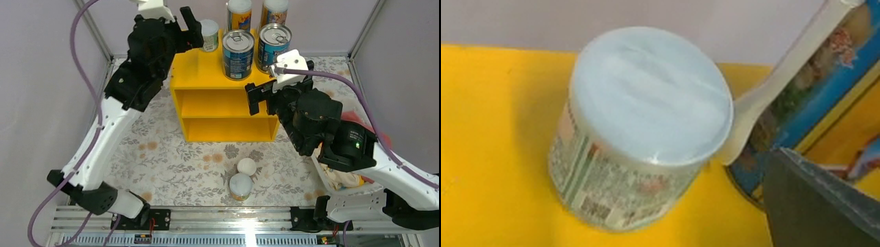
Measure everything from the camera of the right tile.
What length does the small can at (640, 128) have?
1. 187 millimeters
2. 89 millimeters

2.

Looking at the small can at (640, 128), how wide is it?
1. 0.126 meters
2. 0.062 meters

2.

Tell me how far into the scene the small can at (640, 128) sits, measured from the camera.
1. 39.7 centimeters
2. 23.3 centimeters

2.

